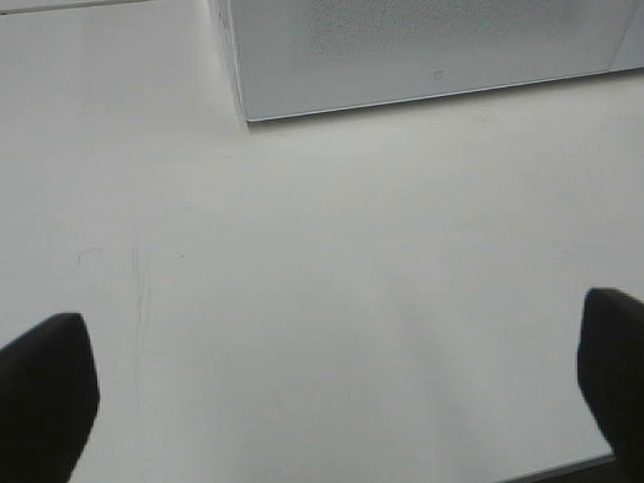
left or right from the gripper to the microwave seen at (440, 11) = right
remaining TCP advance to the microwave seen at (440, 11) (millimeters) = 412
